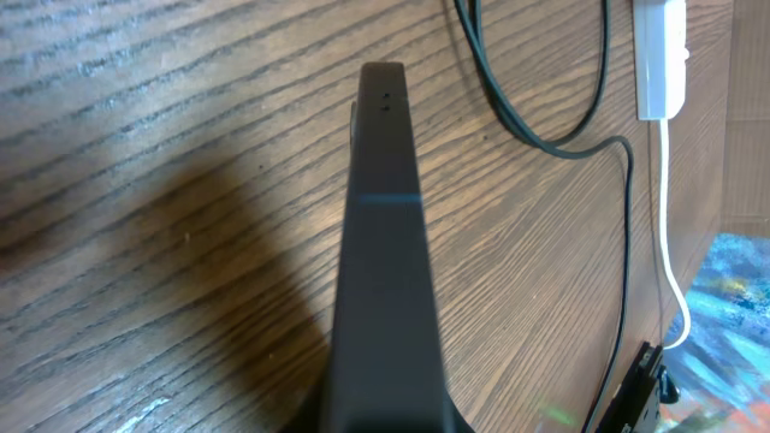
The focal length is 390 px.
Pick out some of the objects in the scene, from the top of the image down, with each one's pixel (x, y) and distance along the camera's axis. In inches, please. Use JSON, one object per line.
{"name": "black cable", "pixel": [472, 25], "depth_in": 7.9}
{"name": "white power strip", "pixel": [662, 54], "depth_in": 13.2}

